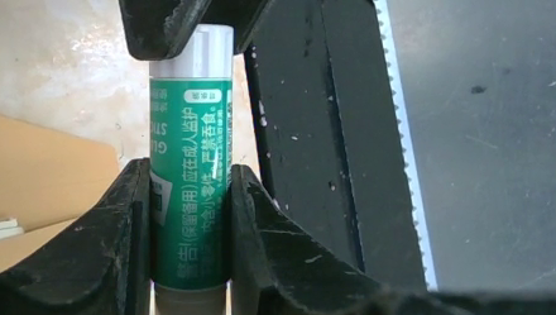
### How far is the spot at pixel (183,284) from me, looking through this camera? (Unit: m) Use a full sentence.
Looking through the camera, the spot at pixel (183,284) is about 0.124 meters away.

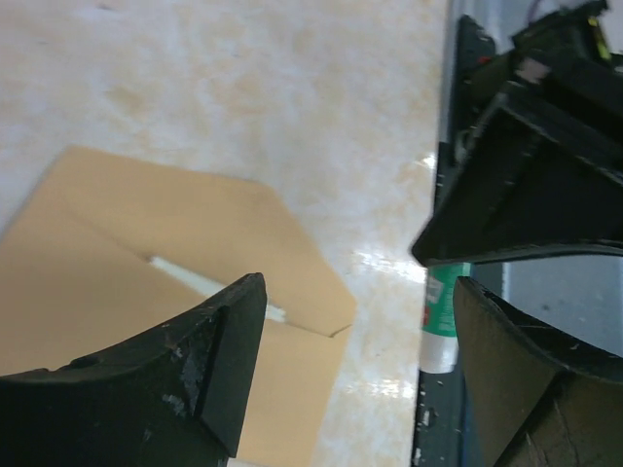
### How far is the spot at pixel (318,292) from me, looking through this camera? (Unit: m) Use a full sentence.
Looking through the camera, the spot at pixel (318,292) is about 0.320 meters away.

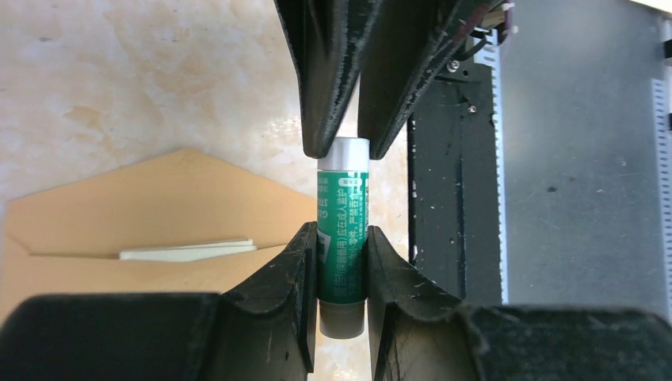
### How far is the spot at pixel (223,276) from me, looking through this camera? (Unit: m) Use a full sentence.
Looking through the camera, the spot at pixel (223,276) is about 0.272 meters away.

